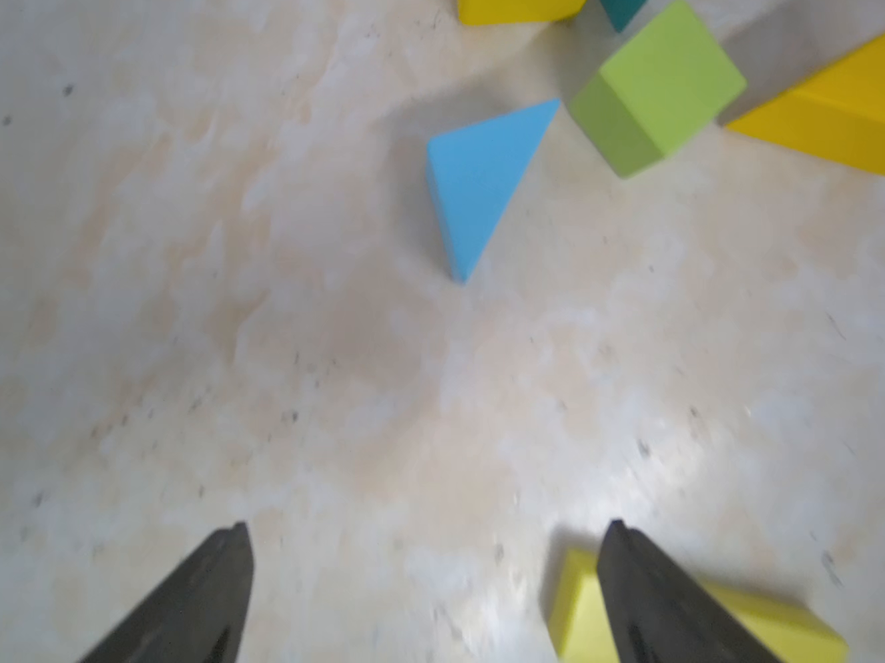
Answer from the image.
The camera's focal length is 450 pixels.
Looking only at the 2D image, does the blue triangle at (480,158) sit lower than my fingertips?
no

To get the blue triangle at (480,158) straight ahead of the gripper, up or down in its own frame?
up

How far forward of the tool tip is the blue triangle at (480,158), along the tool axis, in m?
0.060 m

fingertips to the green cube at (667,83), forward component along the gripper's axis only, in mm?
65 mm

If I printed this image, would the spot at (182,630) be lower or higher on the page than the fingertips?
lower

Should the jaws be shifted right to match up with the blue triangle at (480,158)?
yes

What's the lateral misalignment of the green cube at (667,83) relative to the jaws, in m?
right: 0.066 m

